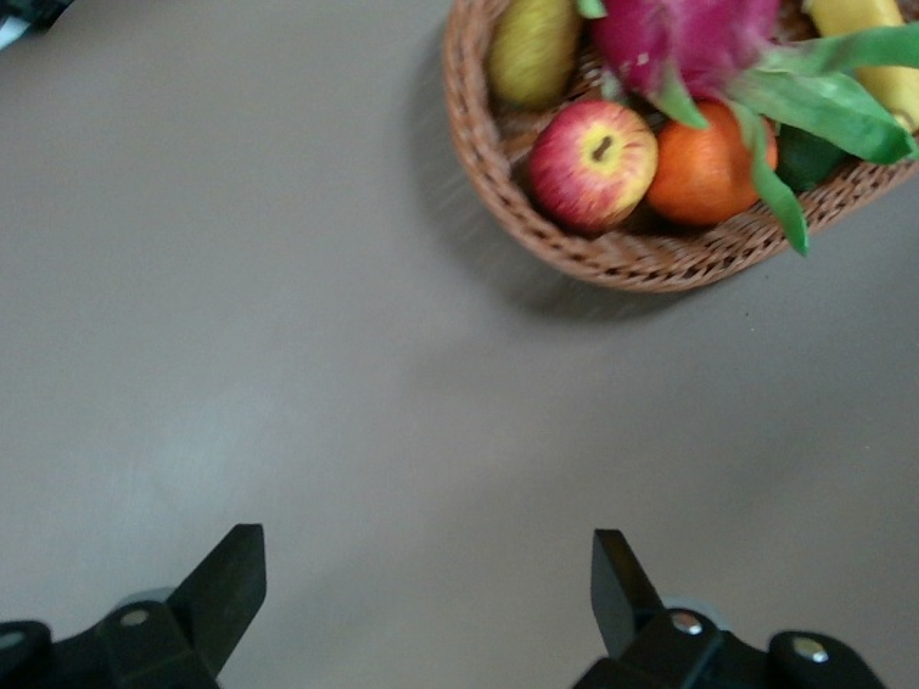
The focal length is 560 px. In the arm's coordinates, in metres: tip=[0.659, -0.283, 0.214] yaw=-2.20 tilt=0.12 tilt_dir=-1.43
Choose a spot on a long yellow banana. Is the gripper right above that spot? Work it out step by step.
Long yellow banana: pixel (892, 85)
Going straight down, the gripper lands at: (422, 441)
Gap right in the picture ≈ 0.267 m
Gap up in the picture ≈ 0.207 m
Picture right, in the arm's axes = (cos(yaw), sin(yaw)) = (cos(-2.20), sin(-2.20)) = (-0.589, -0.808)
Picture up, in the arm's axes = (-sin(yaw), cos(yaw)) = (0.808, -0.589)
Move = gap right · picture right + gap up · picture up = 0.267 · (-0.589, -0.808) + 0.207 · (0.808, -0.589) = (0.010, -0.338) m
New position = tip + move = (0.659, -0.283) + (0.010, -0.338) = (0.669, -0.621) m
Length of the move = √(0.010² + (-0.338)²) = 0.338 m
Lined up (within 0.02 m)? 0.338 ≥ 0.02, so no
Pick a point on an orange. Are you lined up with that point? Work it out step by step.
Orange: pixel (704, 183)
Going straight down, the gripper lands at: (422, 441)
Gap right in the picture ≈ 0.161 m
Gap up in the picture ≈ 0.154 m
Picture right, in the arm's axes = (cos(yaw), sin(yaw)) = (cos(-2.20), sin(-2.20)) = (-0.589, -0.808)
Picture up, in the arm's axes = (-sin(yaw), cos(yaw)) = (0.808, -0.589)
Move = gap right · picture right + gap up · picture up = 0.161 · (-0.589, -0.808) + 0.154 · (0.808, -0.589) = (0.030, -0.221) m
New position = tip + move = (0.659, -0.283) + (0.030, -0.221) = (0.689, -0.504) m
Length of the move = √(0.030² + (-0.221)²) = 0.223 m
Lined up (within 0.02 m)? 0.223 ≥ 0.02, so no
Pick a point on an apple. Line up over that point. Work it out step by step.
Apple: pixel (595, 151)
Going straight down, the gripper lands at: (422, 441)
Gap right in the picture ≈ 0.098 m
Gap up in the picture ≈ 0.170 m
Picture right, in the arm's axes = (cos(yaw), sin(yaw)) = (cos(-2.20), sin(-2.20)) = (-0.589, -0.808)
Picture up, in the arm's axes = (-sin(yaw), cos(yaw)) = (0.808, -0.589)
Move = gap right · picture right + gap up · picture up = 0.098 · (-0.589, -0.808) + 0.170 · (0.808, -0.589) = (0.080, -0.179) m
New position = tip + move = (0.659, -0.283) + (0.080, -0.179) = (0.739, -0.462) m
Length of the move = √(0.080² + (-0.179)²) = 0.196 m
Lined up before the move (within 0.02 m)? 0.196 ≥ 0.02, so no
